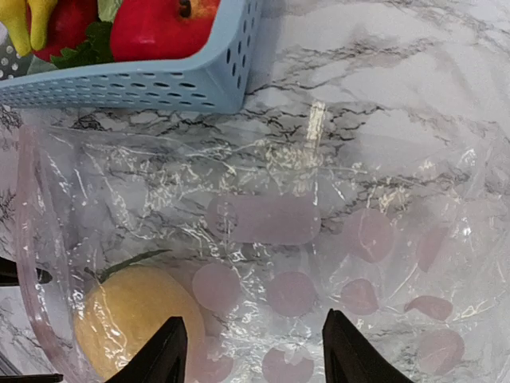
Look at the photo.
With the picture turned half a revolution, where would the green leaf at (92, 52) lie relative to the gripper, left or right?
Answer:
right
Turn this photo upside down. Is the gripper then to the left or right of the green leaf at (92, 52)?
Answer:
left
